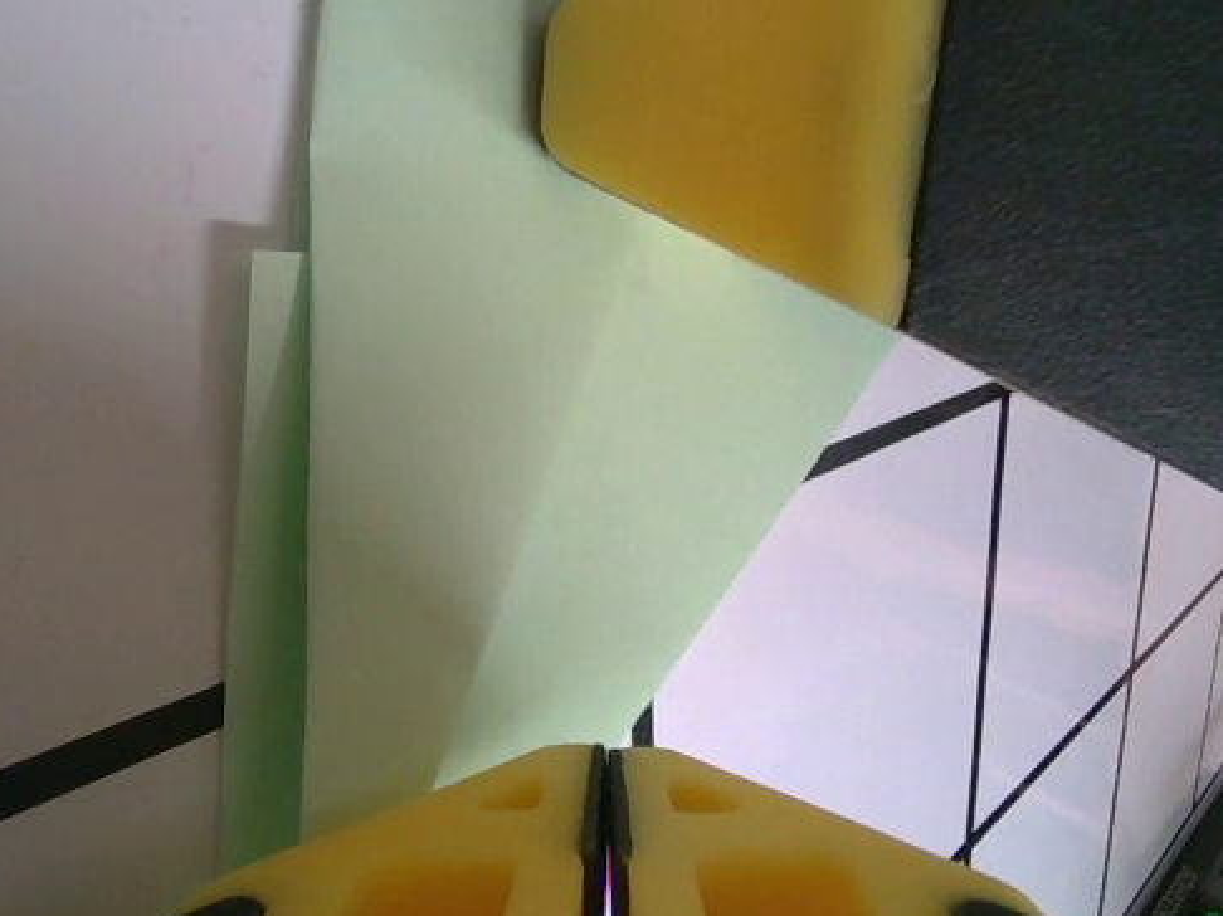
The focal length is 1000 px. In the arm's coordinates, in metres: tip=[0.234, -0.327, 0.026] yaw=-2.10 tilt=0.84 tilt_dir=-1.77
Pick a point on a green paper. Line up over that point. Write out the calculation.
Green paper: at (260, 806)
Going straight down, the gripper lands at: (490, 727)
Gap right in the image ≈ -0.026 m
Gap up in the image ≈ 0.002 m
Image right, in the arm's axes = (cos(yaw), sin(yaw)) = (cos(-2.10), sin(-2.10)) = (-0.505, -0.863)
Image up, in the arm's axes = (-sin(yaw), cos(yaw)) = (0.863, -0.505)
Move = gap right * image right + gap up * image up = -0.026 * (-0.505, -0.863) + 0.002 * (0.863, -0.505) = (0.015, 0.021) m
Goal = tip + move = (0.234, -0.327) + (0.015, 0.021) = (0.249, -0.306) m
Distance to move = sqrt(0.015^2 + 0.021^2) = 0.026 m
Already lined up (within 0.02 m)? 0.026 >= 0.02, so no
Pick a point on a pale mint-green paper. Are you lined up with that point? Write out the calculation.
Pale mint-green paper: at (575, 403)
Going straight down, the gripper lands at: (490, 727)
Gap right in the image ≈ 0.012 m
Gap up in the image ≈ 0.033 m
Image right, in the arm's axes = (cos(yaw), sin(yaw)) = (cos(-2.10), sin(-2.10)) = (-0.505, -0.863)
Image up, in the arm's axes = (-sin(yaw), cos(yaw)) = (0.863, -0.505)
Move = gap right * image right + gap up * image up = 0.012 * (-0.505, -0.863) + 0.033 * (0.863, -0.505) = (0.022, -0.027) m
Goal = tip + move = (0.234, -0.327) + (0.022, -0.027) = (0.256, -0.354) m
Distance to move = sqrt(0.022^2 + (-0.027)^2) = 0.035 m
Lined up (within 0.02 m)? 0.035 >= 0.02, so no
